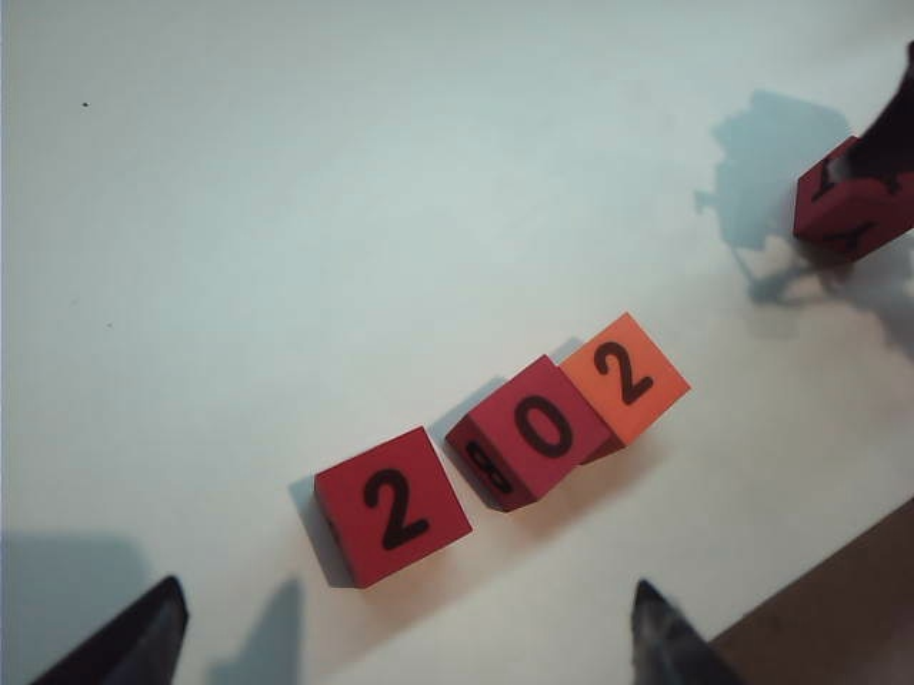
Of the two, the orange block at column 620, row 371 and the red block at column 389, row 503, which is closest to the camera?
The closer one is the red block.

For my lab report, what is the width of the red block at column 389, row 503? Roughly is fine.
About 5cm, judging by the image.

